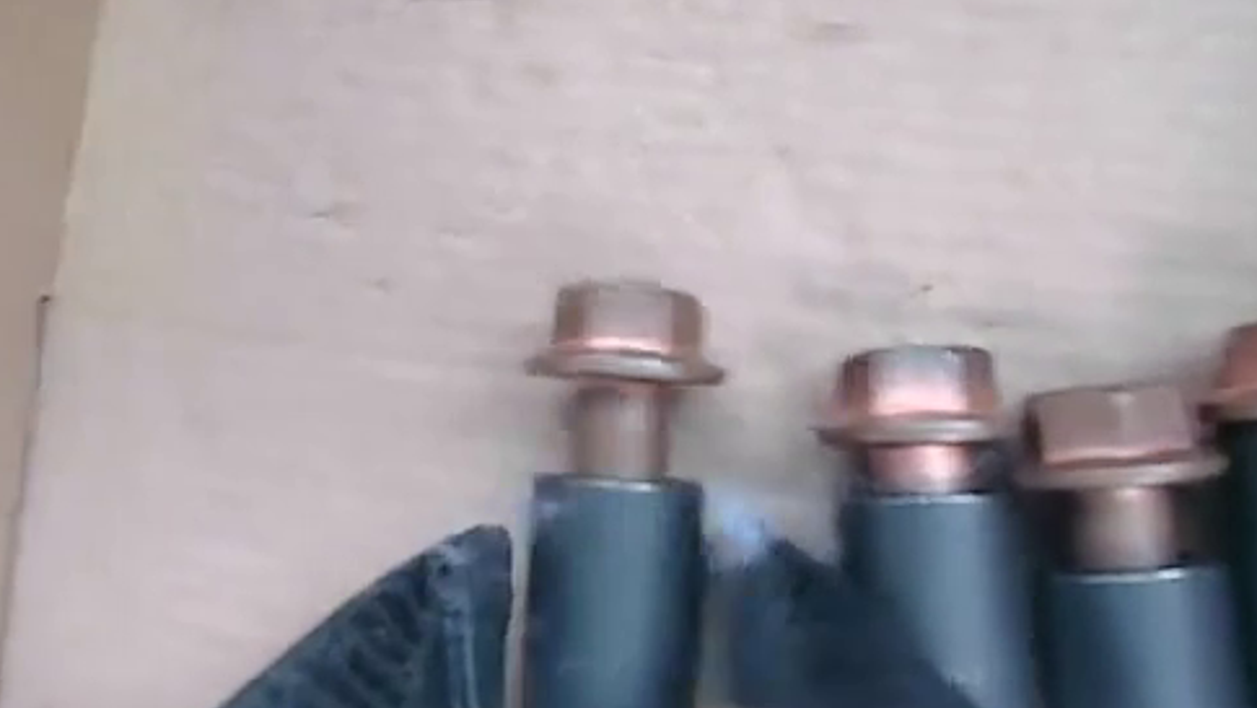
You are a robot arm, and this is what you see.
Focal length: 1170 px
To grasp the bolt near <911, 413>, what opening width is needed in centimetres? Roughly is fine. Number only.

2

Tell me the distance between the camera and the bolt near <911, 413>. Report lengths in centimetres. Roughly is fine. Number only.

12

